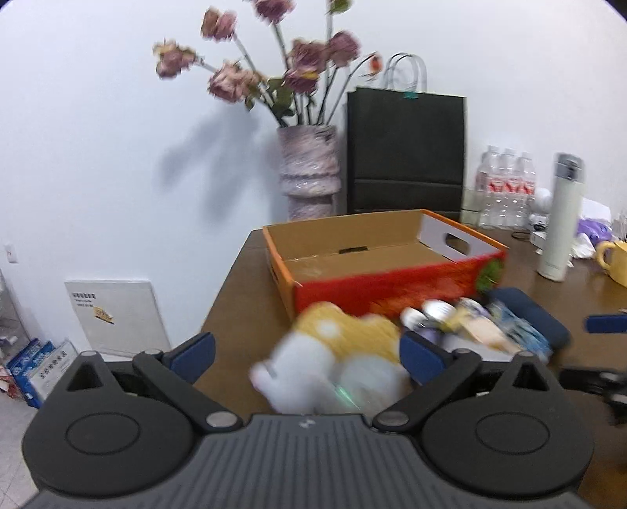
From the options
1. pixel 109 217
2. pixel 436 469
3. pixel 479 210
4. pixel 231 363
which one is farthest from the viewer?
pixel 109 217

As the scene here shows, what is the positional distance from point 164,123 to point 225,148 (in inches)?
7.47

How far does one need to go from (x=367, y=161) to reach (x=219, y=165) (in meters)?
0.357

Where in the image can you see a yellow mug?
(615, 259)

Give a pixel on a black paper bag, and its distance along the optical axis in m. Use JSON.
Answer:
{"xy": [406, 149], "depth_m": 0.552}

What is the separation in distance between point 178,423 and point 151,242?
2.682 feet

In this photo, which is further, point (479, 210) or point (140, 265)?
point (140, 265)

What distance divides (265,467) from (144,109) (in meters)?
0.832

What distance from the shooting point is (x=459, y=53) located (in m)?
0.532

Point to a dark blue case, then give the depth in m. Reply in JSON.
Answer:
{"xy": [529, 313], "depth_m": 0.245}

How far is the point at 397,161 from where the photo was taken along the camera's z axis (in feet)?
1.843

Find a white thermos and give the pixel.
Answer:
(560, 219)

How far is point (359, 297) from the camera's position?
27.7 centimetres

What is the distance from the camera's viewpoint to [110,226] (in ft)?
2.389

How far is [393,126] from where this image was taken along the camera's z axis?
53.8 centimetres

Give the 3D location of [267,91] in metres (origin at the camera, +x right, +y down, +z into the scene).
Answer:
(-0.082, -0.328, 0.491)

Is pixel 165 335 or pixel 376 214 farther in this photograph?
pixel 165 335

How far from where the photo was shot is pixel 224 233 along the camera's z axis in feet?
2.420

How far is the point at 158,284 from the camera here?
798 millimetres

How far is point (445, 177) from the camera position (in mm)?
559

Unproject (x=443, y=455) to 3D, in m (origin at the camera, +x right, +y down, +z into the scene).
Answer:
(0.026, 0.038, 0.044)
